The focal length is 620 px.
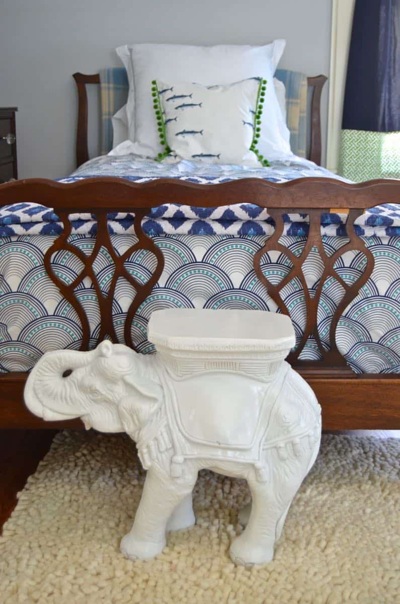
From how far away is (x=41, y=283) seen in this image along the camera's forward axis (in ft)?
4.33

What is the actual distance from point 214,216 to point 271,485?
1.81 ft

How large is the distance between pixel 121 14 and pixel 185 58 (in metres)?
0.55

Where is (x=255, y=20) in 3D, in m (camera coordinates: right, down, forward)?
(0.27, -1.39, 3.08)

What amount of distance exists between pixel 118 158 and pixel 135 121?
214mm

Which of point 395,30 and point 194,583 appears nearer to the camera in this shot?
point 194,583

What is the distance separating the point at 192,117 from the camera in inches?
98.9

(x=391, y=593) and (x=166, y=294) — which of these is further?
(x=166, y=294)

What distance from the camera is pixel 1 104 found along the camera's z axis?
3184 mm

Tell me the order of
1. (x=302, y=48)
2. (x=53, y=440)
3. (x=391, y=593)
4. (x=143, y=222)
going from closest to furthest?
1. (x=391, y=593)
2. (x=143, y=222)
3. (x=53, y=440)
4. (x=302, y=48)

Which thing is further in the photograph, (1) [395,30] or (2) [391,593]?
(1) [395,30]

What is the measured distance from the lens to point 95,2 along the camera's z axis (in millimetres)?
3051

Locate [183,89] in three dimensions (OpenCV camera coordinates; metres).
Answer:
(-0.07, -0.88, 2.57)

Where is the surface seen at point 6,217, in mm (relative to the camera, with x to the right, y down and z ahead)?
(-405, -176, 1302)

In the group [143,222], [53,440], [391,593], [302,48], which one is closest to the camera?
[391,593]

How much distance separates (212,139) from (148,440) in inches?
63.9

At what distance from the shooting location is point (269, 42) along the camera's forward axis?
3.09m

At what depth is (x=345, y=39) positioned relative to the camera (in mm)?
3092

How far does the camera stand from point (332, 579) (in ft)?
3.79

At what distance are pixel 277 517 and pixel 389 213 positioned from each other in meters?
0.66

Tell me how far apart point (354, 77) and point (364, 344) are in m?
2.13

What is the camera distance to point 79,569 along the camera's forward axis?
1172 millimetres

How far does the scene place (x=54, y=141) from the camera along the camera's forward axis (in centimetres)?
322
